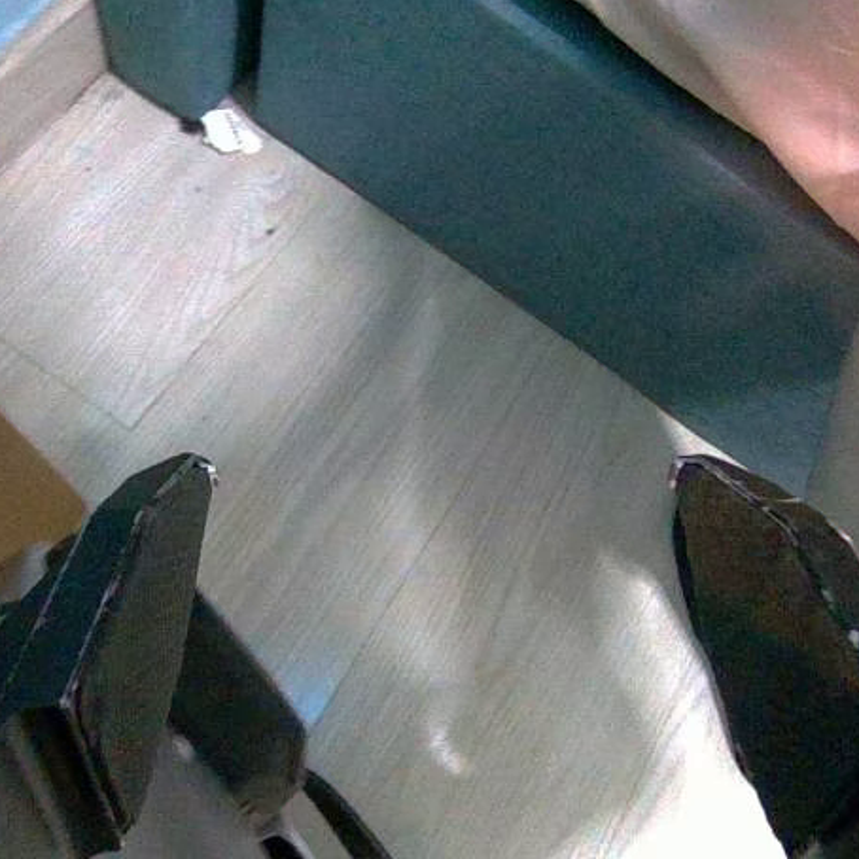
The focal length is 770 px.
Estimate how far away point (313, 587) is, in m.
0.487
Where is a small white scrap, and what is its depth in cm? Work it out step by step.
Location: (226, 131)
Edge pixels: (206, 113), (247, 154)
Apparent size = sqrt((247 - 206)^2 + (154 - 113)^2) = 58 px
Actual size: about 4.3 cm
Distance from the camera = focal length * actual size / apparent size = 770 * 4.3 / 58 = 57.1 cm
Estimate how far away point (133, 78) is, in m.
0.557
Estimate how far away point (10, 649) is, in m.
0.070
